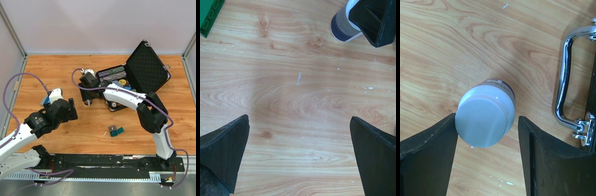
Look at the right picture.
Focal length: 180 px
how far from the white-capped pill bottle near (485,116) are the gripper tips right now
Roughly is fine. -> Around 1 inch
